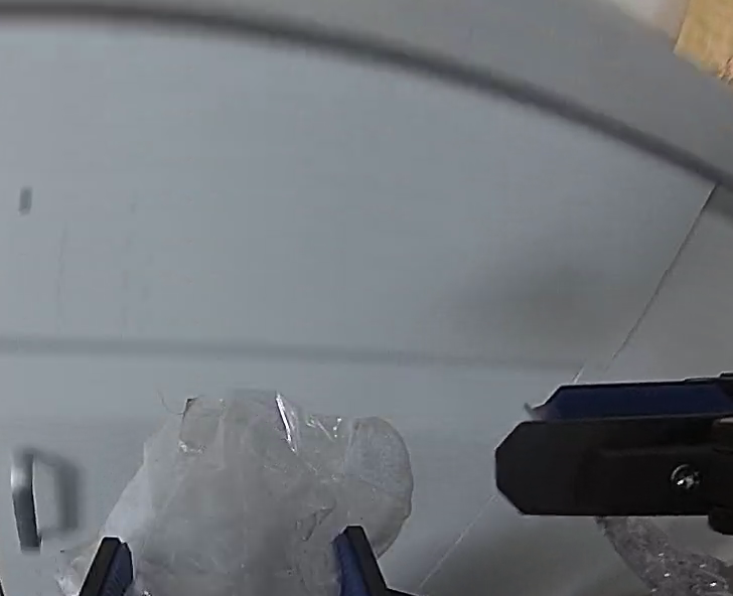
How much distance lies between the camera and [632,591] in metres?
0.929

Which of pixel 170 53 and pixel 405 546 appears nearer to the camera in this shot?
pixel 170 53

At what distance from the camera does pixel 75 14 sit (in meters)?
0.175

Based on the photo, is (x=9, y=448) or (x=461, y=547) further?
(x=461, y=547)

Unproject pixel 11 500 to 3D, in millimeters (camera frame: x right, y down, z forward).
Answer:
(-222, 126, 330)

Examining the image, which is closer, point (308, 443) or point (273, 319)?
point (308, 443)

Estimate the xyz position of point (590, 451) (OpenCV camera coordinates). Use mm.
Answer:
(41, 26, 105)

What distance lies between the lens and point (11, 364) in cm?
26.7

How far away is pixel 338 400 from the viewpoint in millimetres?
359

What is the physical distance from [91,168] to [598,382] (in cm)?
36.1

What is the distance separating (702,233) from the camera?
365 mm

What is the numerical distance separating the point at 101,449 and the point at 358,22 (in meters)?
0.268

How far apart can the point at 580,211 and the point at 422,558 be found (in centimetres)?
37.4

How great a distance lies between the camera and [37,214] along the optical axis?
8.60 inches

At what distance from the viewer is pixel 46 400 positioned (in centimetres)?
29.0

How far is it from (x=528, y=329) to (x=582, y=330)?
1.76 inches

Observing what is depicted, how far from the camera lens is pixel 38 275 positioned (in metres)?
0.236

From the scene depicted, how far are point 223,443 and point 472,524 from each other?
1.496 ft

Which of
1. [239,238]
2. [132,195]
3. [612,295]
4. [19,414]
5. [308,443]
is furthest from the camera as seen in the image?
[612,295]

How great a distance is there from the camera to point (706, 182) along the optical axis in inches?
12.51

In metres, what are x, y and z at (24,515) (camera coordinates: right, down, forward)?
(-0.202, 0.129, 0.314)

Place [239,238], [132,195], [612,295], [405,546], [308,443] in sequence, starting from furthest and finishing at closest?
[405,546] → [612,295] → [239,238] → [132,195] → [308,443]

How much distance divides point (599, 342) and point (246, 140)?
269mm
